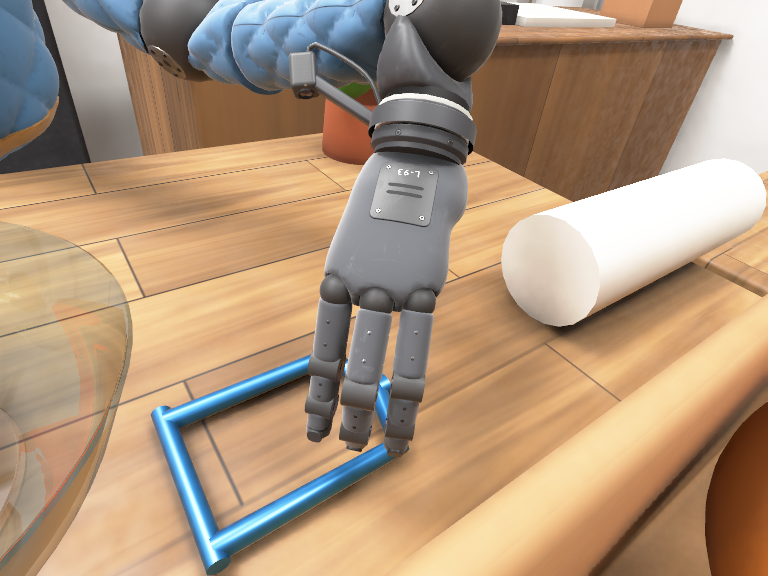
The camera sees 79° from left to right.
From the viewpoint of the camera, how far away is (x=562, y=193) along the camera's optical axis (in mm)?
2051

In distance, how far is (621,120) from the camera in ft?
6.594

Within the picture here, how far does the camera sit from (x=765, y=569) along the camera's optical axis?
0.444ft

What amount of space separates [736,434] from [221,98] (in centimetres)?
106.9

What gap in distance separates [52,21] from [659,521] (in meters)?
2.194

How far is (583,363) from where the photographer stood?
0.426 m

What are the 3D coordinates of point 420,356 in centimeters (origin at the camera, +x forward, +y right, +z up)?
(24.5, 1.9, -3.6)

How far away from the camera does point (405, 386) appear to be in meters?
0.244

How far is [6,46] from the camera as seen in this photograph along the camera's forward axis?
0.635 m

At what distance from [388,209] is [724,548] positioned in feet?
0.651

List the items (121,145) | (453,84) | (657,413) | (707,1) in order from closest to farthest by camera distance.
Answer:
(657,413) → (453,84) → (121,145) → (707,1)

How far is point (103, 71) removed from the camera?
5.929ft

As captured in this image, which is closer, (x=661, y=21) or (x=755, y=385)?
(x=755, y=385)

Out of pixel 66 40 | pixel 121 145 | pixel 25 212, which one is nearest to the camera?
pixel 25 212

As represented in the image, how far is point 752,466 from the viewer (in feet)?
0.497

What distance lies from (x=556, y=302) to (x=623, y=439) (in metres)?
0.374

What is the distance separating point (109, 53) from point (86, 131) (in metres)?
0.320

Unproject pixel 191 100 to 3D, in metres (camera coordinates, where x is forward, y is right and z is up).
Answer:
(0.990, -0.409, 0.398)

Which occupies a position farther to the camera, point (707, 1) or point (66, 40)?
point (707, 1)

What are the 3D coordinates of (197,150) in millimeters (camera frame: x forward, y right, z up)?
(733, -293, 216)

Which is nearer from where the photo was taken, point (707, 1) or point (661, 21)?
point (661, 21)

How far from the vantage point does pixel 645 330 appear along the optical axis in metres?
0.474

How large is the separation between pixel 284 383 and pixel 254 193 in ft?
1.149
